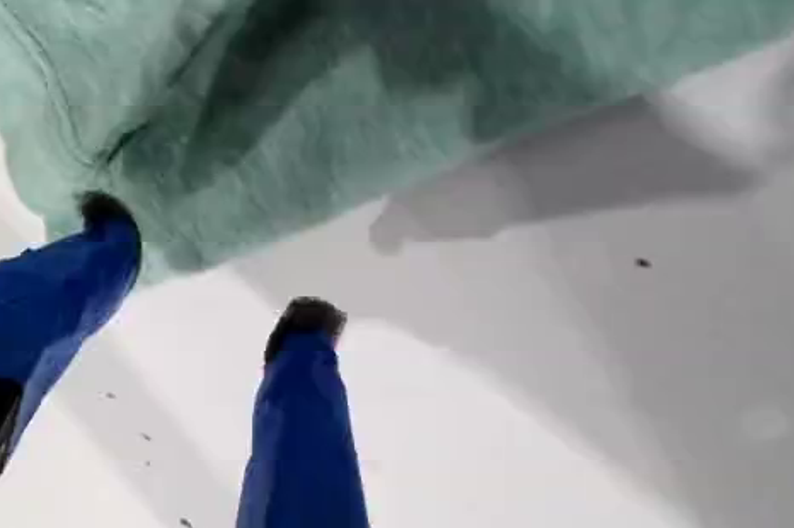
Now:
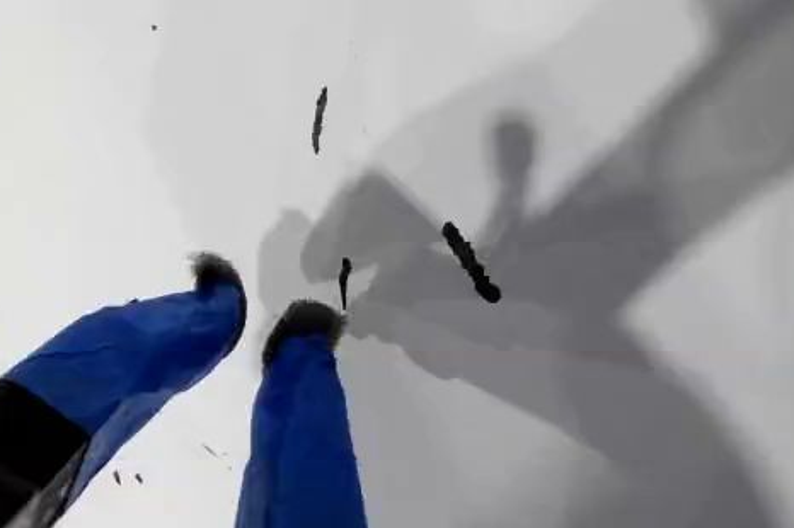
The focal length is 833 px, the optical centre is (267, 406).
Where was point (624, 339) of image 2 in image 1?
out of view
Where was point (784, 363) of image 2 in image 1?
out of view
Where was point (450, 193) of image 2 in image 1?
out of view
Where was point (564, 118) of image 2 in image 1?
out of view
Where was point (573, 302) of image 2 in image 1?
out of view
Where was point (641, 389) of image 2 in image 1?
out of view
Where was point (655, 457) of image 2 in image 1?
out of view
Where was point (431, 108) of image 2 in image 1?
out of view
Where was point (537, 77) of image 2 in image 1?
out of view
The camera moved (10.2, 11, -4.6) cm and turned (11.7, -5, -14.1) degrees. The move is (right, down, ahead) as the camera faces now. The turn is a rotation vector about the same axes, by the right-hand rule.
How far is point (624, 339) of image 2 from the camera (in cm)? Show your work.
Match in image 1: out of view, so can't triangulate
Estimated depth ≈ 13.7 cm
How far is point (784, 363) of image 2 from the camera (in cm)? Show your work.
Match in image 1: out of view, so can't triangulate
Estimated depth ≈ 12.3 cm
